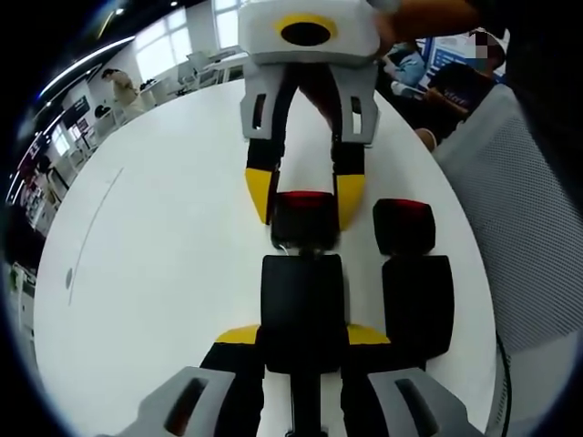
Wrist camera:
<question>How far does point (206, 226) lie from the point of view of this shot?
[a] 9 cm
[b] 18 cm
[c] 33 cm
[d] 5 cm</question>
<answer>[b]</answer>
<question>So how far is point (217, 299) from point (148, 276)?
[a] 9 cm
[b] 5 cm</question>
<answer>[a]</answer>
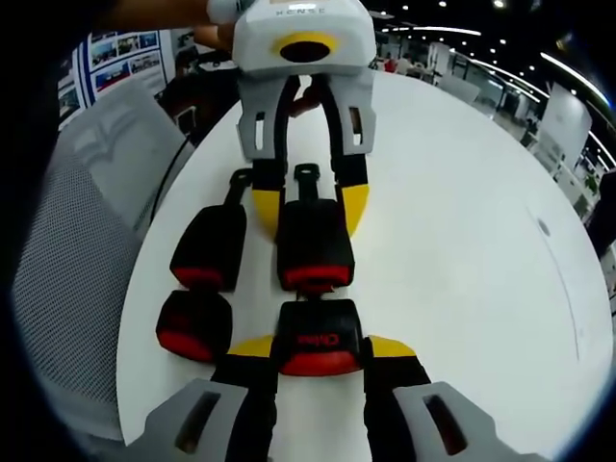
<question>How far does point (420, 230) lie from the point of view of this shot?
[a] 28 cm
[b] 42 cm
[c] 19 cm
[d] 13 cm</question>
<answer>[c]</answer>
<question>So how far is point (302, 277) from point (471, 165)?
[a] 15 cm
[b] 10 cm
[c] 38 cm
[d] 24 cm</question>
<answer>[c]</answer>
